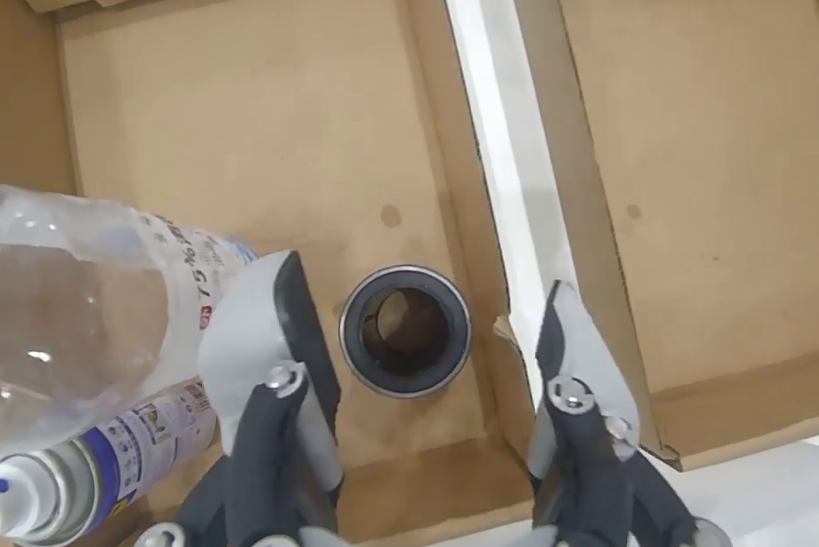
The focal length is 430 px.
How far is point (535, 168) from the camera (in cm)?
23.9
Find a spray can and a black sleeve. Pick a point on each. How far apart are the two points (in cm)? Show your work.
Spray can: at (36, 498), depth ≈ 11.9 cm
Black sleeve: at (403, 332), depth ≈ 23.0 cm
Difference in the image plane ≈ 11.2 cm
Depth difference = 23.0 − 11.9 = 11.1 cm
Distance = √(difference in the image plane² + depth difference²) = √(11.2² + 11.1²) = 15.8 cm
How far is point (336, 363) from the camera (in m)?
0.23
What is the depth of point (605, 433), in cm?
8.5
